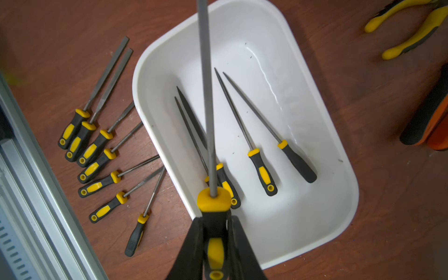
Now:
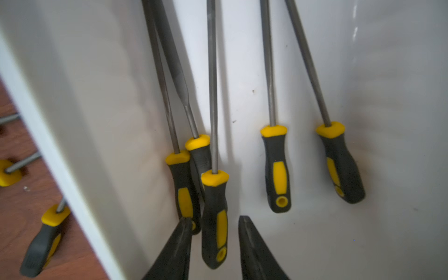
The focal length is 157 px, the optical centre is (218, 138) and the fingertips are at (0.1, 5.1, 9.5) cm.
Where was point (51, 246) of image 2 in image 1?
[140, 237]
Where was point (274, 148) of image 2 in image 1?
[256, 161]
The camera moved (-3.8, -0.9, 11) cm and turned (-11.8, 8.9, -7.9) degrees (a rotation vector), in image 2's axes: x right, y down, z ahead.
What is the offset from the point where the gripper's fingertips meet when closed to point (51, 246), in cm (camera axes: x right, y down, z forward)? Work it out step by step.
Match in image 1: (140, 237)
Lens distortion: small, but non-square pixels can throw off triangulation
Estimated depth ≈ 11.9 cm
Right of the camera ≈ -12.6 cm
Down from the camera ≈ 7.7 cm
Offset = (right, down, depth) - fingertips = (-12.6, 7.7, 11.9) - (0.1, 5.1, 9.5) = (-12.7, 2.6, 2.4) cm
Between the fingers? no
